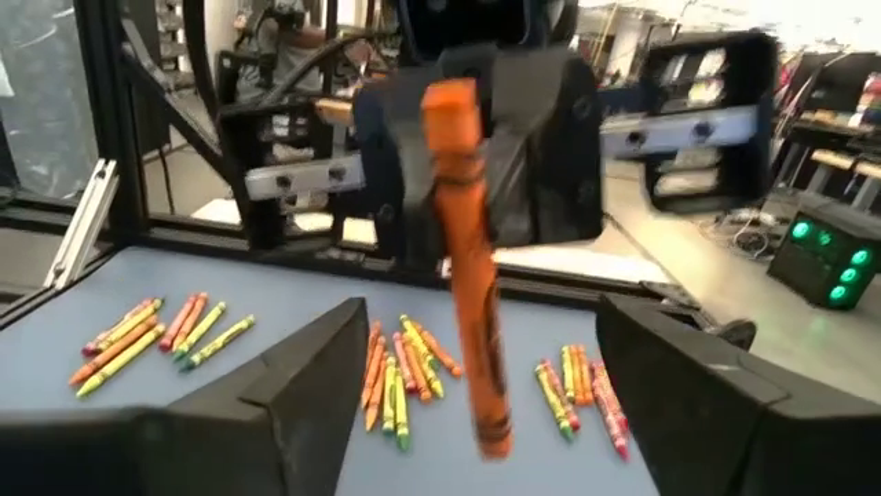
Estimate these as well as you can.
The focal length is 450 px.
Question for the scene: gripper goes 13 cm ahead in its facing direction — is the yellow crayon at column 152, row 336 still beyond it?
Yep
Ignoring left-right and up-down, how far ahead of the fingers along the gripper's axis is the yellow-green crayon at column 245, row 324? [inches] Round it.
11 in
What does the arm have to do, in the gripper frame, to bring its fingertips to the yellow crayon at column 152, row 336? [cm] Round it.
Left by 27 cm, down by 17 cm and forward by 25 cm
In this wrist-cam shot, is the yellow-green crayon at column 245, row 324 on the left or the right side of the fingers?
Left
